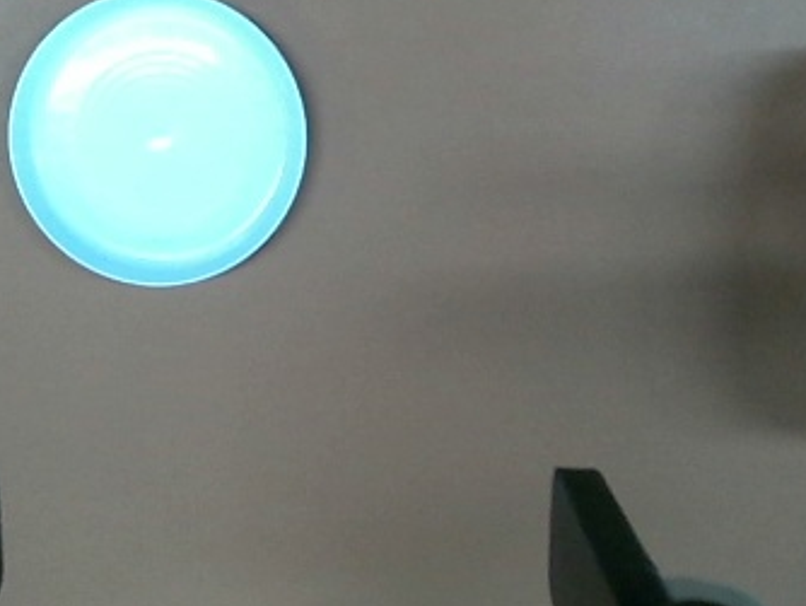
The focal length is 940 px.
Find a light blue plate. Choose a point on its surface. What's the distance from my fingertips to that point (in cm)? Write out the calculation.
Where the fingertips would meet: pixel (274, 521), depth ≈ 16.4 cm
Light blue plate: pixel (158, 114), depth ≈ 59.3 cm
Forward = object depth - fingertip depth = 59.3 - 16.4 = 42.9 cm
Right of the fingertips ≈ -10.1 cm
Down from the fingertips ≈ -9.5 cm
Straight-line distance = sqrt(forward^2 + right^2 + down^2) = sqrt(42.9^2 + (-10.1)^2 + (-9.5)^2) = 45.1 cm
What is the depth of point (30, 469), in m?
0.617
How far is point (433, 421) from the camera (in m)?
0.616
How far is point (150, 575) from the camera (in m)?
0.623
